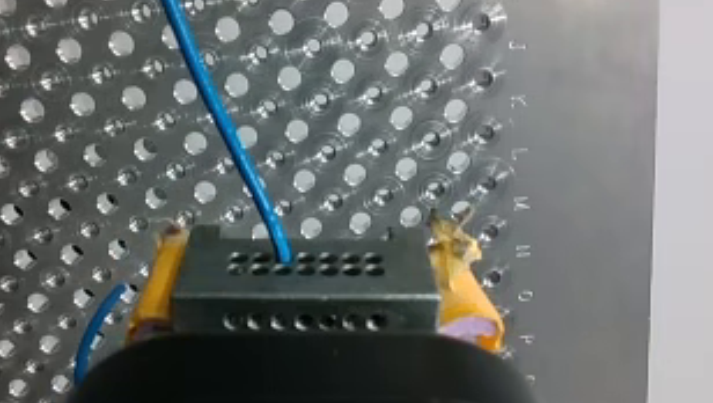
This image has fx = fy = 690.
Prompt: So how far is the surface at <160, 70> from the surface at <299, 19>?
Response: About 6.1 centimeters.

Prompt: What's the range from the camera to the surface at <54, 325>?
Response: About 32.0 centimeters.

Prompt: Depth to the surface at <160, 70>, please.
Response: About 28.7 centimeters.

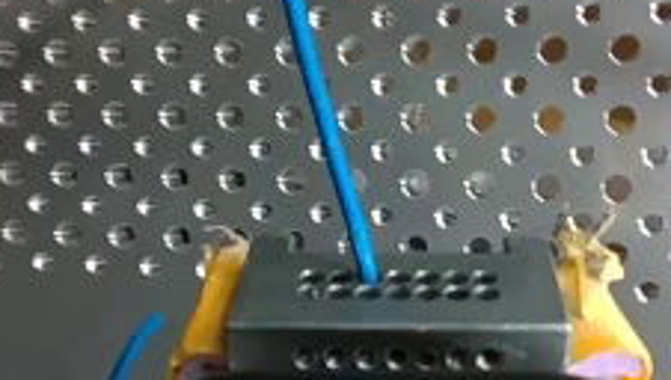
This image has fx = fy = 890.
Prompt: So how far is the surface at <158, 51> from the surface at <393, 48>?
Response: About 8.3 centimeters.

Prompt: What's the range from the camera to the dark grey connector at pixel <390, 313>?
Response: About 10.7 centimeters.

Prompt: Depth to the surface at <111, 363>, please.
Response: About 33.1 centimeters.

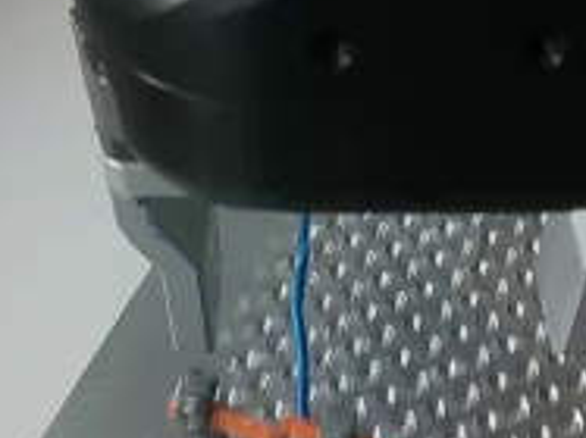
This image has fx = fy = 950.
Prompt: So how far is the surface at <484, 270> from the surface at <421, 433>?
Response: About 9.4 centimeters.

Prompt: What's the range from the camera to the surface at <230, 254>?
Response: About 43.7 centimeters.

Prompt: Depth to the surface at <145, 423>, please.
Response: About 37.1 centimeters.

